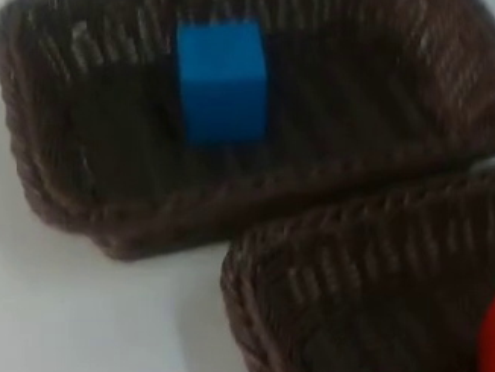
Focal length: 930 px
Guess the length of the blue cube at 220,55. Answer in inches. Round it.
3 in
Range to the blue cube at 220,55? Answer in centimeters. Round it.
54 cm
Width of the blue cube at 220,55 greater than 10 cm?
nope
